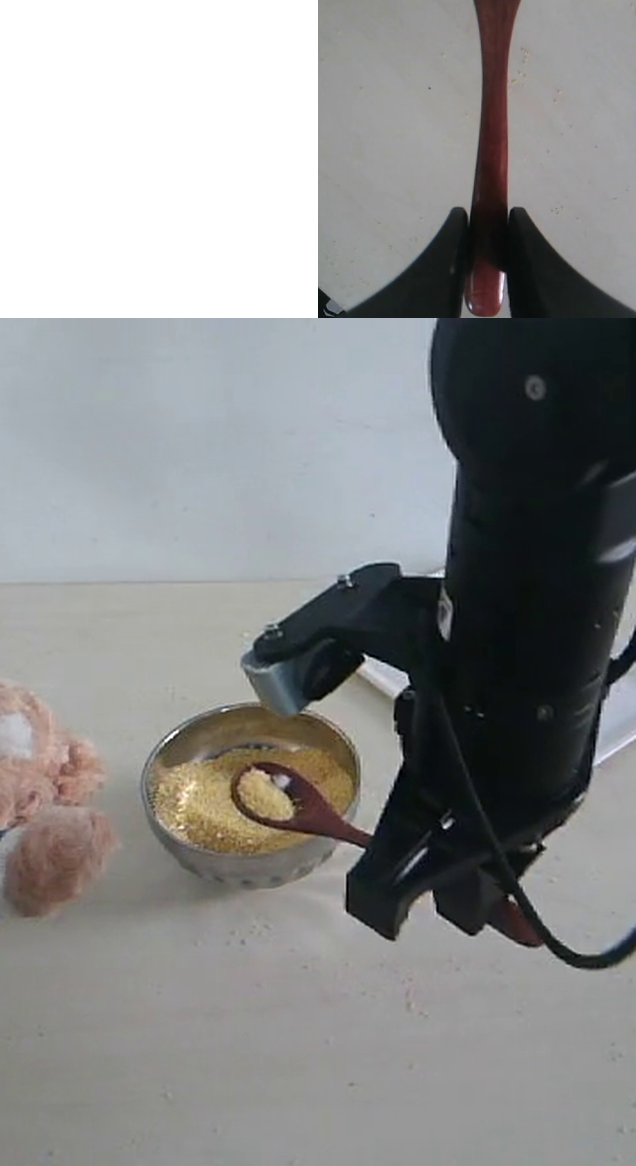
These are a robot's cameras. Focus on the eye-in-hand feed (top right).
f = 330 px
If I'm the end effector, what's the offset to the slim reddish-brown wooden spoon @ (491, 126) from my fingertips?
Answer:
I'd say 0.002 m to the right, 0.040 m up and 0.001 m forward.
